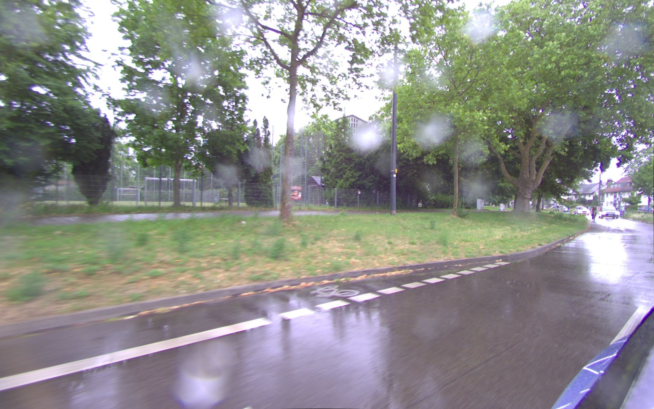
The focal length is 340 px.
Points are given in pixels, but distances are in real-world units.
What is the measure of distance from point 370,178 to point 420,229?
12676 mm

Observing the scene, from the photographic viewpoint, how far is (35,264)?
545 cm

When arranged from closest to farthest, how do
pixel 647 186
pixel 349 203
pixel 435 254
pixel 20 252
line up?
pixel 20 252, pixel 435 254, pixel 349 203, pixel 647 186

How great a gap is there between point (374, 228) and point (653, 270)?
24.2ft

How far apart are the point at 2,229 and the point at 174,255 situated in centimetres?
447

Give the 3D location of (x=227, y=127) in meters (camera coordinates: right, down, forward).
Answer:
(-5.43, -3.98, 19.24)

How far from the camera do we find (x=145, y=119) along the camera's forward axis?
14286mm

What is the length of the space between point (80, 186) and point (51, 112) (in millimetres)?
3578

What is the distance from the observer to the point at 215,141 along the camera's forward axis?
16716mm

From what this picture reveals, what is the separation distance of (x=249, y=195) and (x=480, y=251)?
1374cm

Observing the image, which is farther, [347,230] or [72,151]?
[72,151]

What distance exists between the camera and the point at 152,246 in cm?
706

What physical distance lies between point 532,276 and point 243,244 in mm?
22910

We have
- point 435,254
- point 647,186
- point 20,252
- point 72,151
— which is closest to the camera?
point 20,252

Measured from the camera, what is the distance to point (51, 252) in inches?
238

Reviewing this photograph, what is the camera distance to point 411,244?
1015cm

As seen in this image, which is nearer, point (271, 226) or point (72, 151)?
point (271, 226)

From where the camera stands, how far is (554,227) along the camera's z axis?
18543 millimetres

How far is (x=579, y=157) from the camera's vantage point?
26789mm

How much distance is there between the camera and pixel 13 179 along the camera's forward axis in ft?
41.2

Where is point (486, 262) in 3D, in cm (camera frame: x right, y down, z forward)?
(455, 164, 936)

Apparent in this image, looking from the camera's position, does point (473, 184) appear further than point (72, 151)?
Yes

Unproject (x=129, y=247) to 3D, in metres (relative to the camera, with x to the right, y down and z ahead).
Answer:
(-3.96, 0.93, 6.96)
